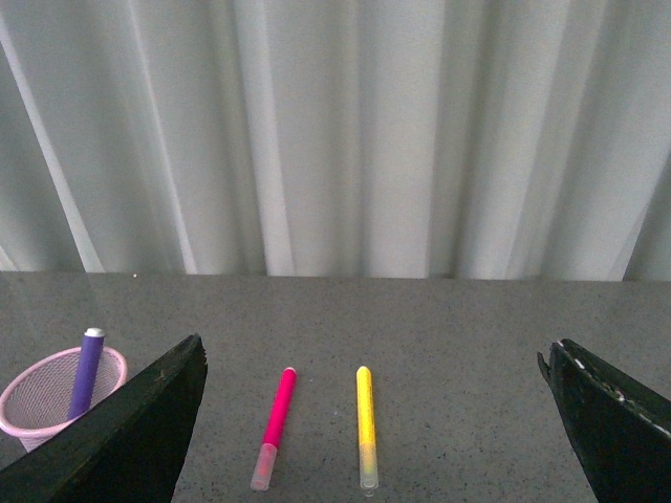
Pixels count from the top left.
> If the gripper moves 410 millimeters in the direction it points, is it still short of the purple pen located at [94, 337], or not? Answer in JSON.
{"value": false}
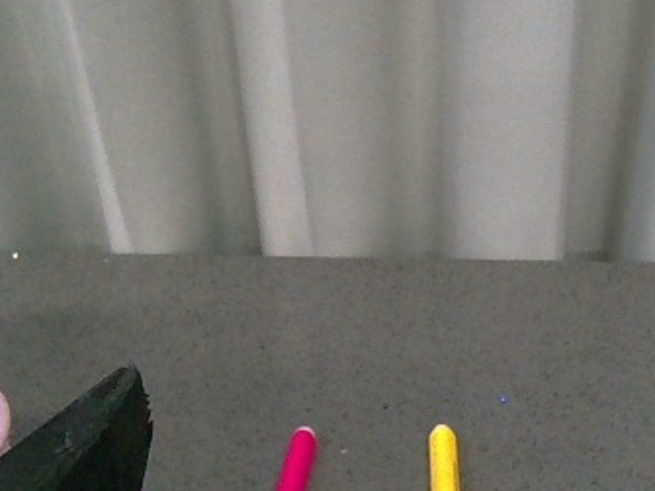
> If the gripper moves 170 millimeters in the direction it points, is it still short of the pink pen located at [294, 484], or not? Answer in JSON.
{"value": true}
